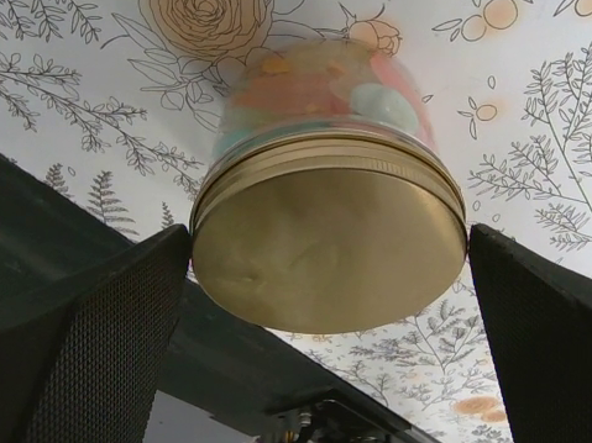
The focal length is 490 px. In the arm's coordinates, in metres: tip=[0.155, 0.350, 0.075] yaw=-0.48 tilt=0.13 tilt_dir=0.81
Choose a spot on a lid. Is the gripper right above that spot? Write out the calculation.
Lid: pixel (330, 284)
Where the gripper would land: (328, 234)
Gap right in the picture ≈ 0.001 m
Gap up in the picture ≈ -0.010 m
Picture right, in the arm's axes = (cos(yaw), sin(yaw)) = (cos(-0.48), sin(-0.48)) = (0.887, -0.462)
Picture up, in the arm's axes = (-sin(yaw), cos(yaw)) = (0.462, 0.887)
Move = gap right × picture right + gap up × picture up = 0.001 × (0.887, -0.462) + (-0.010) × (0.462, 0.887) = (-0.004, -0.009) m
Target = tip + move = (0.155, 0.350) + (-0.004, -0.009) = (0.151, 0.341) m
Distance to move = √((-0.004)² + (-0.009)²) = 0.010 m
Lined up (within 0.02 m)? 0.010 < 0.02, so yes
